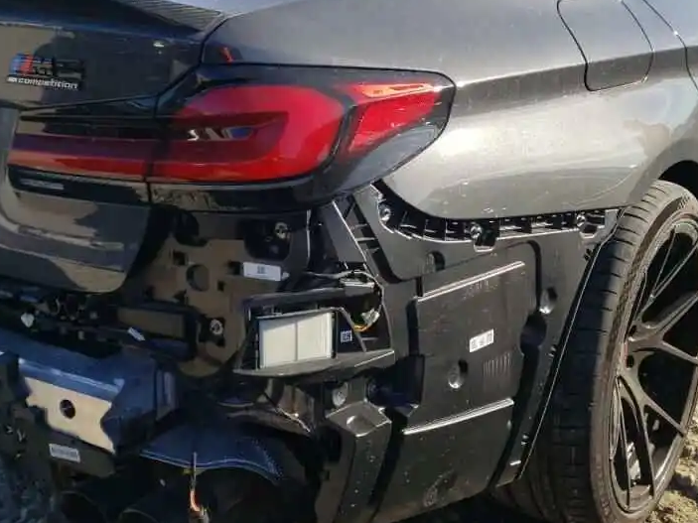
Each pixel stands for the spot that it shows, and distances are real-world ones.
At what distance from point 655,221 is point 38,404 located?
55.3 inches

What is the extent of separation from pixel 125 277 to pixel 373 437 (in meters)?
0.51

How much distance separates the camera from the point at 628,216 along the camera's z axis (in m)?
2.32

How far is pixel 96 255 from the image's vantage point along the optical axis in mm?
1815

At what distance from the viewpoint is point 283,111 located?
1668mm

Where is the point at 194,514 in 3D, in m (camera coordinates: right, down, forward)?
(-0.27, 0.44, 1.82)

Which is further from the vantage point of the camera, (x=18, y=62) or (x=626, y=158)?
(x=626, y=158)

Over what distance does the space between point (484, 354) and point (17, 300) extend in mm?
886

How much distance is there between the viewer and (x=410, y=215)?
181 cm

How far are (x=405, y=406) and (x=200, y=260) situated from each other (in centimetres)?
45

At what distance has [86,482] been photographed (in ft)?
6.39

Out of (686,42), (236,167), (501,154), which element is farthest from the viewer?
(686,42)

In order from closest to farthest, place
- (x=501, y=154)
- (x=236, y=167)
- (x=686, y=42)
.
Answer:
(x=236, y=167) < (x=501, y=154) < (x=686, y=42)

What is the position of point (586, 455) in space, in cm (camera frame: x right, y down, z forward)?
(51, 42, 229)

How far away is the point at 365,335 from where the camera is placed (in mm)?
1795

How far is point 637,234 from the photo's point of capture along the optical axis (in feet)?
7.58

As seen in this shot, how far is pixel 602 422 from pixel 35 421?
47.2 inches

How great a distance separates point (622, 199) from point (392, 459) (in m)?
0.80

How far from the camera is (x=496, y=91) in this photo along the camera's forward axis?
196cm

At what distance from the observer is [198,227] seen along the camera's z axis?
5.68 ft

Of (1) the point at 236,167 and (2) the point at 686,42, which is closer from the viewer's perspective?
(1) the point at 236,167

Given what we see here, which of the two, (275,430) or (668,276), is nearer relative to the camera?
(275,430)

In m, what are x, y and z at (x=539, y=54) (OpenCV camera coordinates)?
(0.38, -0.42, 2.08)
